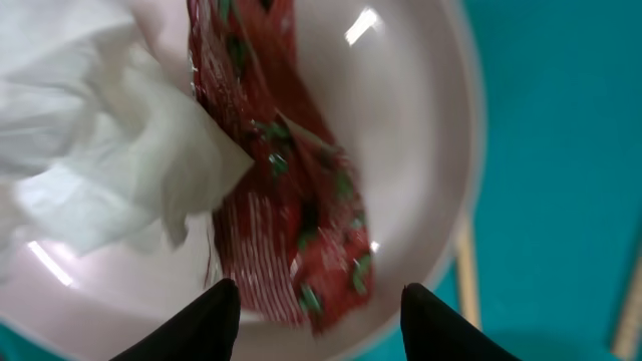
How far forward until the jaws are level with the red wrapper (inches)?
1.1 in
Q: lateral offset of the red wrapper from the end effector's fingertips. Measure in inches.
0.4 in left
